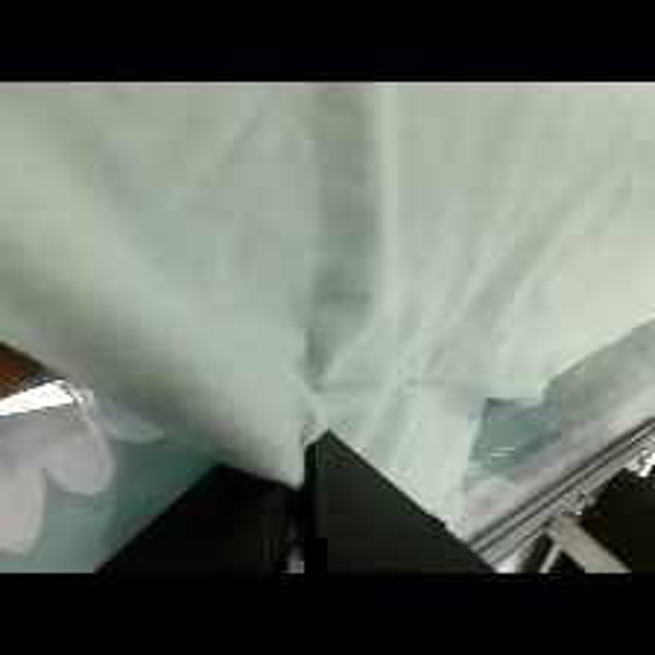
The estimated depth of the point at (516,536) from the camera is 46.9 centimeters.
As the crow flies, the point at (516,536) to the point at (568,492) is 6.1 centimeters.
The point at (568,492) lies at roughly 50.1 centimeters from the camera.
